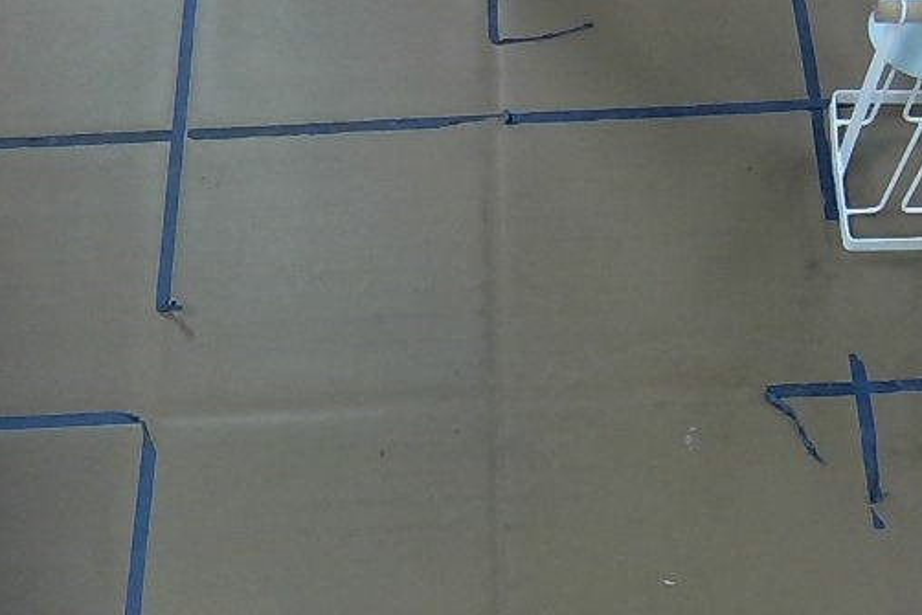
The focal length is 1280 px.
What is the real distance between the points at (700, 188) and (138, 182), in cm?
42.4
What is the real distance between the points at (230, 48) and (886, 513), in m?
0.617
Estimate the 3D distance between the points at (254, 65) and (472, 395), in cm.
34.2
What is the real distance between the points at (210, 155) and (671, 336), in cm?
38.1
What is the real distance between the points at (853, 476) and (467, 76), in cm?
42.5
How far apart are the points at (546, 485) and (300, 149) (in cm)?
33.2
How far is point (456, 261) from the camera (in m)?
0.937
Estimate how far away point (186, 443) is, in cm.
88.8
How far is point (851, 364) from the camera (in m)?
0.886
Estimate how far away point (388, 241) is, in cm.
94.4
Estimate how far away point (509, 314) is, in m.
0.911
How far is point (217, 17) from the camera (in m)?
1.041
